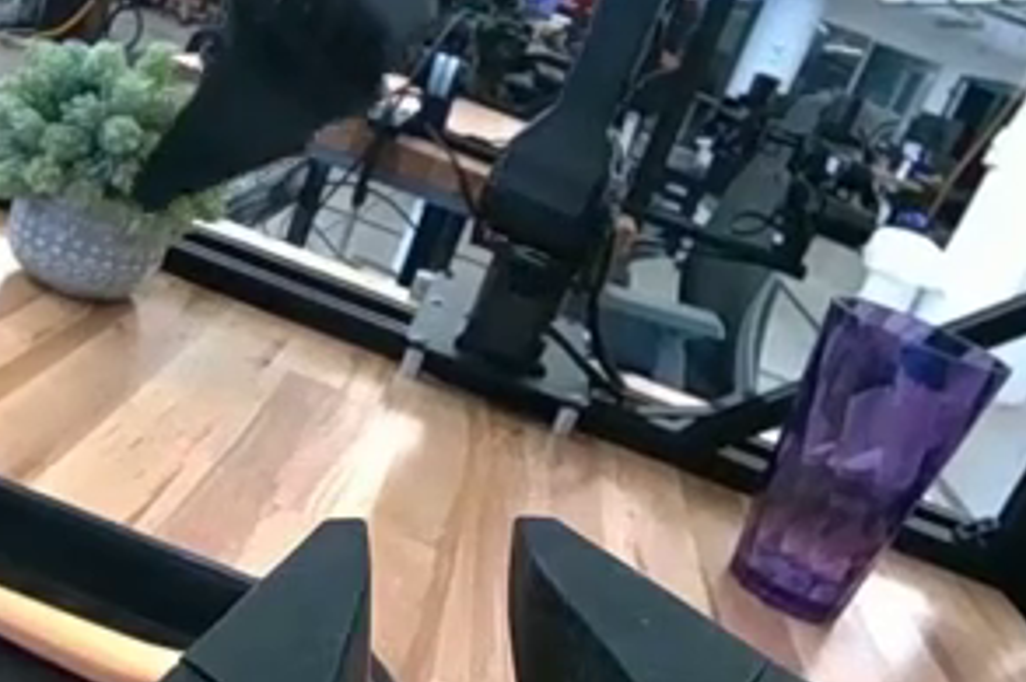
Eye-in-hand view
Which way, closer to the camera or farther from it, must the cup be carried to arrive at the tan handle?
Answer: Closer
Say whether the cup appears up or down from the tan handle in the image.
Answer: Up
Must the cup go left or right to be in the horizontal centre of the picture?
Answer: Left
Relative position in the image: is the tan handle right or left of the cup?
Answer: Left
